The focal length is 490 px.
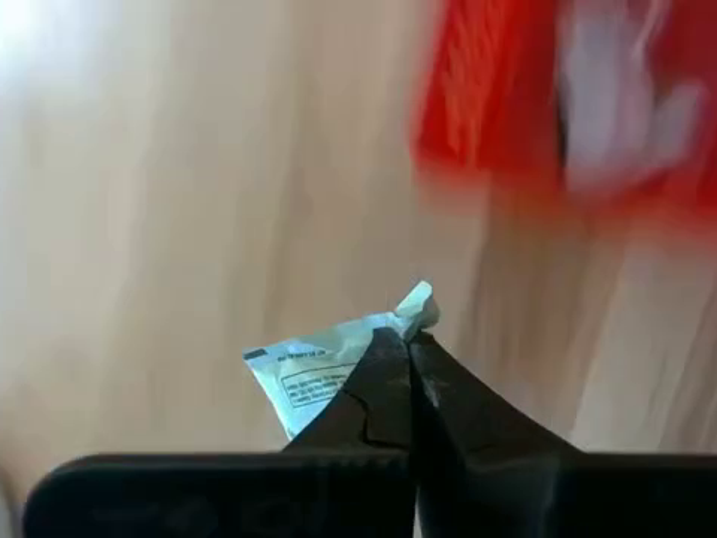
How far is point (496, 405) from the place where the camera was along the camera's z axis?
71 millimetres

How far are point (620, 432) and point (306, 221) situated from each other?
13.0 cm

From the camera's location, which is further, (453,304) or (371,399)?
(453,304)

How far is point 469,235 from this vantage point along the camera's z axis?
0.17 m

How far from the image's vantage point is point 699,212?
148mm

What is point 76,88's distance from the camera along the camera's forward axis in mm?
207

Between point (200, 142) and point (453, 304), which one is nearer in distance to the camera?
point (453, 304)

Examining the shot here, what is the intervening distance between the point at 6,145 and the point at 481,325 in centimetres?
21.9

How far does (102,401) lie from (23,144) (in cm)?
11.8

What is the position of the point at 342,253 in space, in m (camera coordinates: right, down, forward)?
(-0.006, -0.006, 0.180)

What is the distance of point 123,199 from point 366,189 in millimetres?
104

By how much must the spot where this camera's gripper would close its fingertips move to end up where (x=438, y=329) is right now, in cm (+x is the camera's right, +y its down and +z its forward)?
(1.7, 0.1, 6.2)

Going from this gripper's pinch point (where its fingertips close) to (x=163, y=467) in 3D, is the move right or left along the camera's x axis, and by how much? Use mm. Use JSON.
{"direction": "left", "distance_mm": 26}

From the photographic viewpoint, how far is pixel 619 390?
0.514 feet

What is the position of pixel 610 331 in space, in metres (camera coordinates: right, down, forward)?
(0.083, 0.020, 0.157)

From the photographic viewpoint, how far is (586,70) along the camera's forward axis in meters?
0.16

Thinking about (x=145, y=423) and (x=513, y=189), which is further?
(x=145, y=423)

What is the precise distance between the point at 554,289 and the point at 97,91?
0.20 metres

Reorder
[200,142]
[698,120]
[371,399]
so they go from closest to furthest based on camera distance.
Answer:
1. [371,399]
2. [698,120]
3. [200,142]

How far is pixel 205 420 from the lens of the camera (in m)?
0.20

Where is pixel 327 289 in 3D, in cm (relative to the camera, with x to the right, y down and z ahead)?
(-1.1, 0.8, 18.1)

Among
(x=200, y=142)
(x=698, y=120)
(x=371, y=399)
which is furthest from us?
(x=200, y=142)

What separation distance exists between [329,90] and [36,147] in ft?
0.44

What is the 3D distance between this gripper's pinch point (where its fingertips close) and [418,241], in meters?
0.07

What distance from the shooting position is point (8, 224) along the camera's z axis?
0.712 feet

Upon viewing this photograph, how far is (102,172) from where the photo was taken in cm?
20.5

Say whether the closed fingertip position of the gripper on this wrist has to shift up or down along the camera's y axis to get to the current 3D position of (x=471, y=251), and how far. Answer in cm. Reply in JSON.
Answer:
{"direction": "up", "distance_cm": 2.6}
